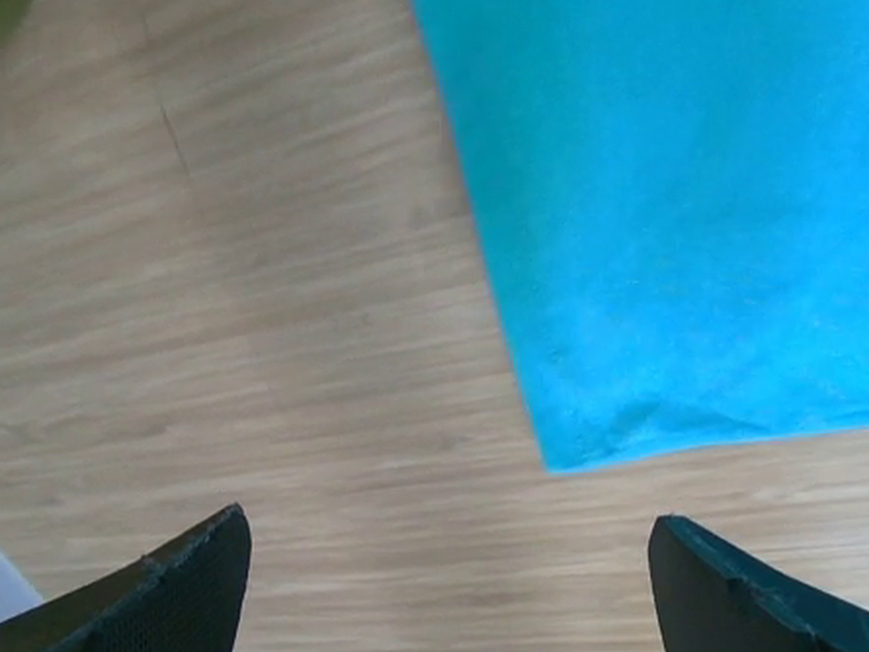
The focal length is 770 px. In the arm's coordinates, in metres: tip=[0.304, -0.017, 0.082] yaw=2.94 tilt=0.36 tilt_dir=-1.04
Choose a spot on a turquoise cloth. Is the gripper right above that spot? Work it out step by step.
Turquoise cloth: pixel (786, 196)
Where the gripper would land: (519, 358)
Offset right in the picture: about 0.056 m
Offset up in the picture: about 0.048 m
Picture right, in the arm's axes = (cos(yaw), sin(yaw)) = (cos(2.94), sin(2.94)) = (-0.980, 0.200)
Picture up, in the arm's axes = (-sin(yaw), cos(yaw)) = (-0.200, -0.980)
Move = offset right * picture right + offset up * picture up = 0.056 * (-0.980, 0.200) + 0.048 * (-0.200, -0.980) = (-0.064, -0.036) m
Target = tip + move = (0.304, -0.017) + (-0.064, -0.036) = (0.240, -0.053) m
Distance to move = sqrt((-0.064)^2 + (-0.036)^2) = 0.073 m
Lined up (within 0.02 m)? 0.073 >= 0.02, so no
